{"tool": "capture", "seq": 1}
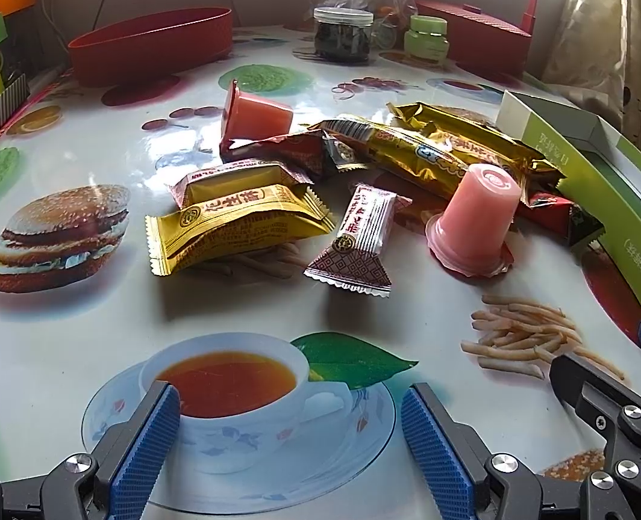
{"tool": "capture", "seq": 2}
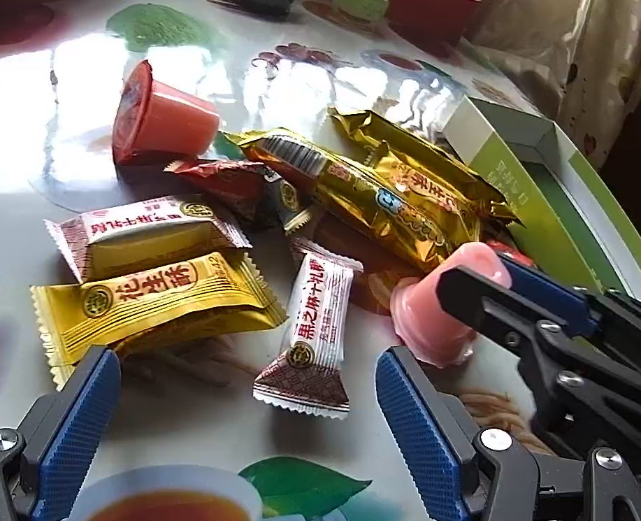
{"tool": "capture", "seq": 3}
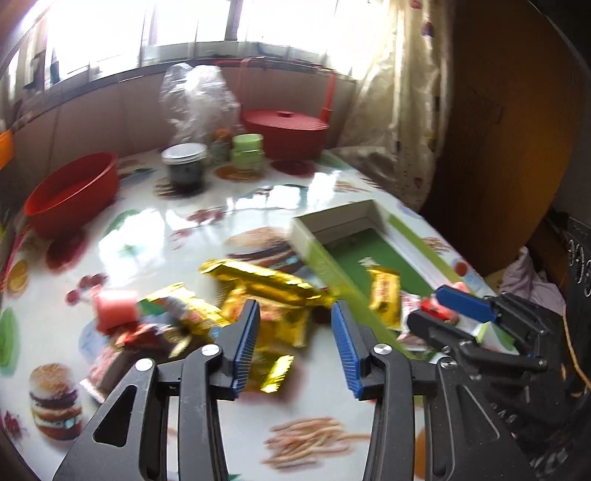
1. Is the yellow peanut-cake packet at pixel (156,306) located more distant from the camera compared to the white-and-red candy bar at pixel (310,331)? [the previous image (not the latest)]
no
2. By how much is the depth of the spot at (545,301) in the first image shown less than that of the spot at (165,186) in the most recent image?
17.5 cm
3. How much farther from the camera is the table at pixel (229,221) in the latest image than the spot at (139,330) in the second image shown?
17.3 cm
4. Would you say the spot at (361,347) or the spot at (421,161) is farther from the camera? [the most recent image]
the spot at (421,161)
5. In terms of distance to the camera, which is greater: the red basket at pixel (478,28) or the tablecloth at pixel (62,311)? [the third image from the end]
the red basket
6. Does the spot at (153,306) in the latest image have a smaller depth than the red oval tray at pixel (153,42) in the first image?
yes
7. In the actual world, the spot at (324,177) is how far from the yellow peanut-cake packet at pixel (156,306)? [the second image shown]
9.8 cm
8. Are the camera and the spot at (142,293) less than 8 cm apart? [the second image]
no
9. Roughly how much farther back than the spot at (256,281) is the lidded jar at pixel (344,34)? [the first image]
21.8 cm
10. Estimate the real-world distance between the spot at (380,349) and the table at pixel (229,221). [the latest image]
25.6 cm
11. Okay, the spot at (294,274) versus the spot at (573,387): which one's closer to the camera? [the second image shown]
the spot at (573,387)
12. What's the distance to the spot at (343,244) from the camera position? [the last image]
29.1 cm
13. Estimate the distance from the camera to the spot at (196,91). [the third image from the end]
30.2 cm
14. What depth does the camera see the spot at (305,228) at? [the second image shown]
19.5 cm
